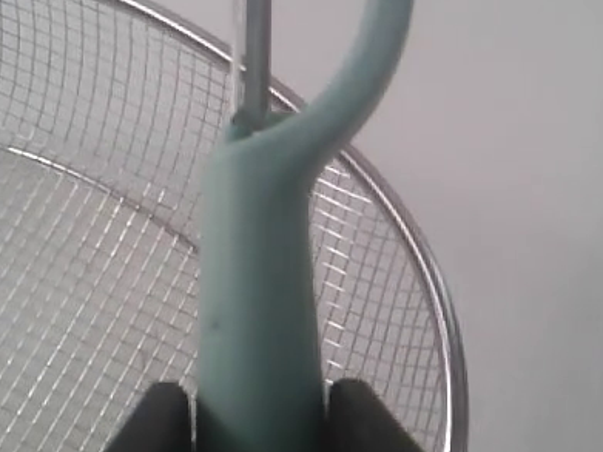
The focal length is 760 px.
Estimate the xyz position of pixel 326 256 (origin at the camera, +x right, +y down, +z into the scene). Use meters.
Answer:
(0.008, 0.011, 0.264)

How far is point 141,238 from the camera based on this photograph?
0.276 metres

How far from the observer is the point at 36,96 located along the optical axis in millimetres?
283

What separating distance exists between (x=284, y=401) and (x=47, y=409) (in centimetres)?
18.2

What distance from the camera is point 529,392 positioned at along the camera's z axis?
10.45 inches

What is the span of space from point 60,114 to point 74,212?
0.125 ft

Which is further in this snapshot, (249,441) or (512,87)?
(512,87)

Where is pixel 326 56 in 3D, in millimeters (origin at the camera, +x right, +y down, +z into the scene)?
(10, -68, 309)

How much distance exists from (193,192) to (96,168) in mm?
39

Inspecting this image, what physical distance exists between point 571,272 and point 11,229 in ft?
0.670

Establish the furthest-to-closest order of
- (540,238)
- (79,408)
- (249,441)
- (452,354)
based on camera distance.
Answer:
(540,238)
(79,408)
(452,354)
(249,441)

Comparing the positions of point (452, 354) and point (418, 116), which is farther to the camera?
point (418, 116)

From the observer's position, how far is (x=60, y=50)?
273mm

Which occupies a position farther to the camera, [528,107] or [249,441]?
[528,107]

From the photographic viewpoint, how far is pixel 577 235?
0.286 metres

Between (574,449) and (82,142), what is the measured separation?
204mm

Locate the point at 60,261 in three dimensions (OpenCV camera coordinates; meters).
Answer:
(-0.088, 0.013, 0.273)

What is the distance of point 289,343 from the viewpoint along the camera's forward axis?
0.104m

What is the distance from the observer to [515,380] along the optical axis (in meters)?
0.267

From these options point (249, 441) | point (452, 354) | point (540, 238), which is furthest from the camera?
point (540, 238)

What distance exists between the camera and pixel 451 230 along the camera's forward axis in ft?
0.935

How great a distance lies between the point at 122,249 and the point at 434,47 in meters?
0.148

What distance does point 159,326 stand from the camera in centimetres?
26.6
